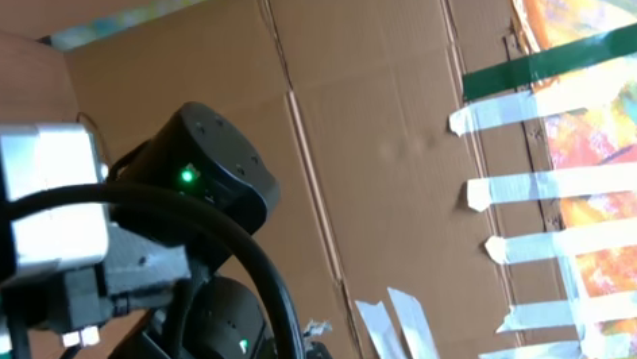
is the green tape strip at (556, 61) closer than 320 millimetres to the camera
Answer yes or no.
No.
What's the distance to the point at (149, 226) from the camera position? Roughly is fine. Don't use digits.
One hundred ninety-nine millimetres.
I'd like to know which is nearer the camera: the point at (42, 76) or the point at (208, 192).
The point at (208, 192).
